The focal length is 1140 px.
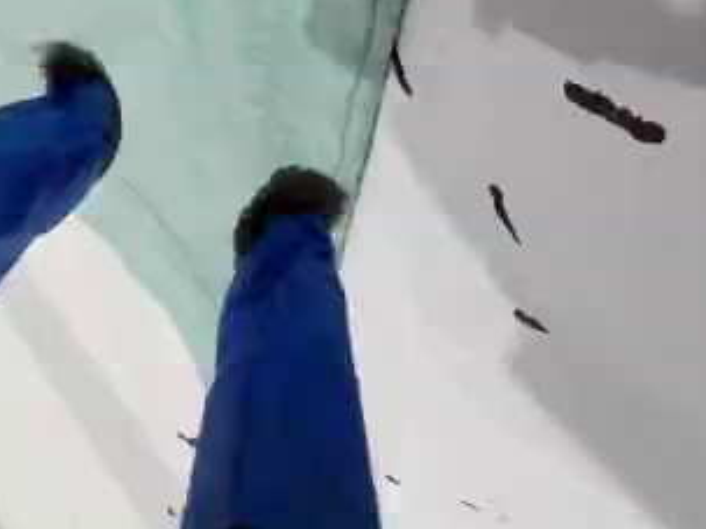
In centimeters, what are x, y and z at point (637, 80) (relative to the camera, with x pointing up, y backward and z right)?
(2.5, -15.8, 3.8)

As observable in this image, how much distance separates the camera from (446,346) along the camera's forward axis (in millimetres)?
198

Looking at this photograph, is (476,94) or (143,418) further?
(143,418)

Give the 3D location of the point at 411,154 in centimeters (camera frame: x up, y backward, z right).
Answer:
(1.8, -19.3, 1.0)

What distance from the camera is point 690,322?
0.530 feet

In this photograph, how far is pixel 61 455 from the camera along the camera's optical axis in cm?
36.6

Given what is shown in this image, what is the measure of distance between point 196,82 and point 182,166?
0.022 meters

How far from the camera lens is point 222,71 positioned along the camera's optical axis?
22.7 centimetres

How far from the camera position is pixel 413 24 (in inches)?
7.30

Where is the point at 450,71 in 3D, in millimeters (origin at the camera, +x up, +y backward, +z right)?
(30, -182, 15)

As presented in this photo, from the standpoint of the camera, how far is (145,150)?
10.25 inches

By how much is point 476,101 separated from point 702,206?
40 mm

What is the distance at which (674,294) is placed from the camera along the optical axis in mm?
162

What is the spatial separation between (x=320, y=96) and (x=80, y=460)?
192 millimetres

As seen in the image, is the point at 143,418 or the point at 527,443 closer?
the point at 527,443

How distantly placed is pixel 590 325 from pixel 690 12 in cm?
4.8

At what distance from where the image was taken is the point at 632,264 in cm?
16.6

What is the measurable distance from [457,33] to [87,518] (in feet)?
0.794

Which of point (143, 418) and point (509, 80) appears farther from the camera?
point (143, 418)

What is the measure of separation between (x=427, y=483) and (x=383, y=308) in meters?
0.033

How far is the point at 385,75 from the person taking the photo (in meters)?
0.193
